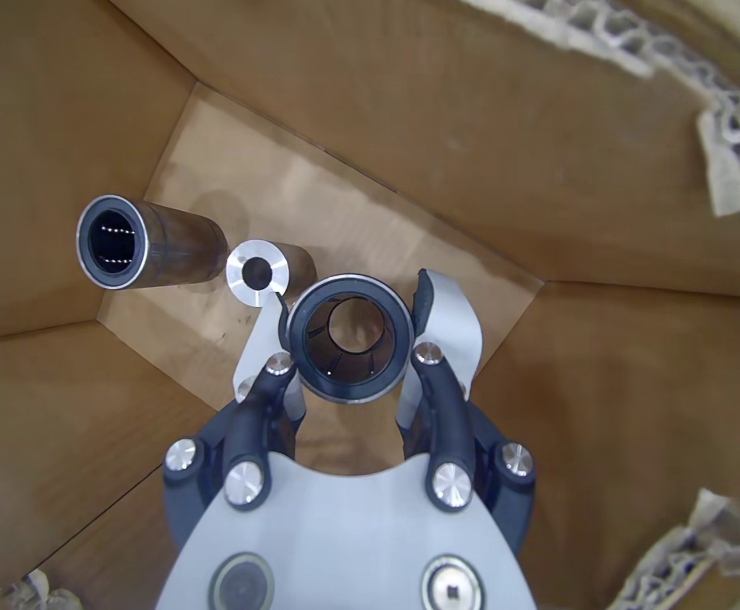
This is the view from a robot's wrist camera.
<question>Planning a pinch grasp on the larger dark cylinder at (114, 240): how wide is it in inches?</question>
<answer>1.8</answer>
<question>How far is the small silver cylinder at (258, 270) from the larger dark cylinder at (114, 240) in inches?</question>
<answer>3.5</answer>
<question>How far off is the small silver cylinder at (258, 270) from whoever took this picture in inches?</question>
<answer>6.3</answer>
